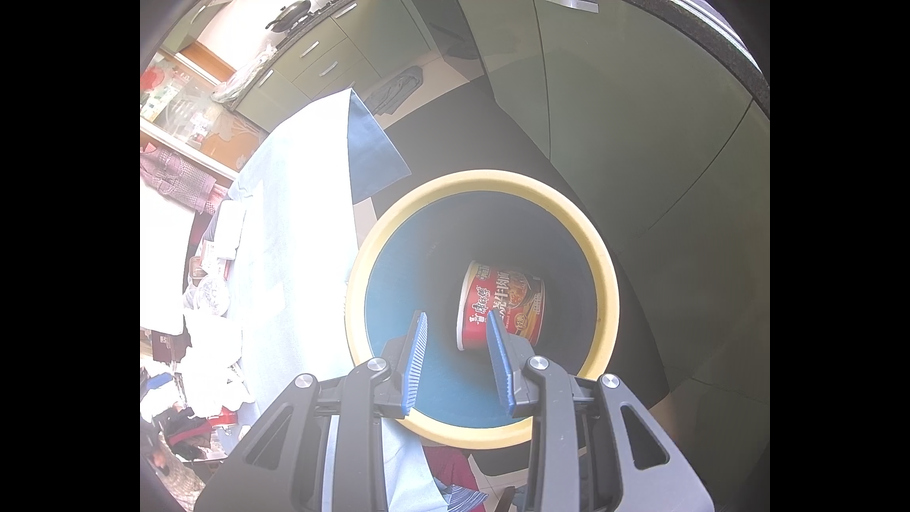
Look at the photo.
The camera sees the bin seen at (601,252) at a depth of 0.150 m.
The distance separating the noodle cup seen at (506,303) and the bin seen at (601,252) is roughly 0.139 m.
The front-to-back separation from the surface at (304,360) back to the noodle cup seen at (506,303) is 0.105 m.
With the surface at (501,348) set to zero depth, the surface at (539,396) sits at -0.025 m.
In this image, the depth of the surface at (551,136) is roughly 0.642 m.
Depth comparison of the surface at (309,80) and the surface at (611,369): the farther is the surface at (309,80).
